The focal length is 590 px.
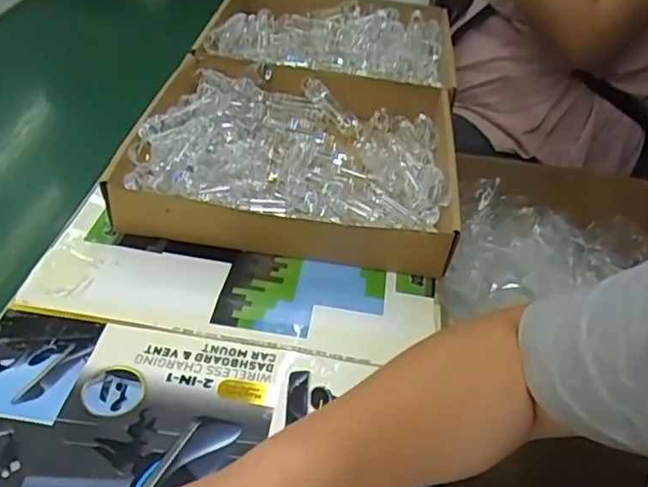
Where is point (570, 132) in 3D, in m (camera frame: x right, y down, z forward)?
(0.385, -0.173, 0.923)

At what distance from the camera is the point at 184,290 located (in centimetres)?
48.7

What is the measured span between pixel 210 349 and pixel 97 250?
0.483ft

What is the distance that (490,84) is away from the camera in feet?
3.116

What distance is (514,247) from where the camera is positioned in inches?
31.76

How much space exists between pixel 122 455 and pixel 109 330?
105mm

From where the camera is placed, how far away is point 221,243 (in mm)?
529

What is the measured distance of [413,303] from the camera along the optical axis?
1.664 feet

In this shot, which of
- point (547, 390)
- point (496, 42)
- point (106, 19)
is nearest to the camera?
point (547, 390)

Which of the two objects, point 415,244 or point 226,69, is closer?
point 415,244

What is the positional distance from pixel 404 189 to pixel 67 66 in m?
1.371

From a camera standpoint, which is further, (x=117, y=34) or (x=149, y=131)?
(x=117, y=34)

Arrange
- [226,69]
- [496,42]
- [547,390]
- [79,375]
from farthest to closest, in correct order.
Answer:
1. [496,42]
2. [226,69]
3. [79,375]
4. [547,390]

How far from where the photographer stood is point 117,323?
1.510ft

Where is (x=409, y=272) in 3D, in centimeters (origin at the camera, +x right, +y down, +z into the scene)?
(7.5, 2.5, 52.5)

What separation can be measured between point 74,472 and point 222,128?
1.155 feet

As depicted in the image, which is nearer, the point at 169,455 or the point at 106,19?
the point at 169,455

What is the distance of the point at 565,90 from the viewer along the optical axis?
2.904 ft

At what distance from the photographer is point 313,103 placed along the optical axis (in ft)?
2.268

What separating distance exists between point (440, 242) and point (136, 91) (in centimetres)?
150.1

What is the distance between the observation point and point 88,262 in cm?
49.9

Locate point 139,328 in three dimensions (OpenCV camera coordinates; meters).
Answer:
(-0.142, 0.065, 0.457)

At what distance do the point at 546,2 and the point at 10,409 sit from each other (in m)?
0.860
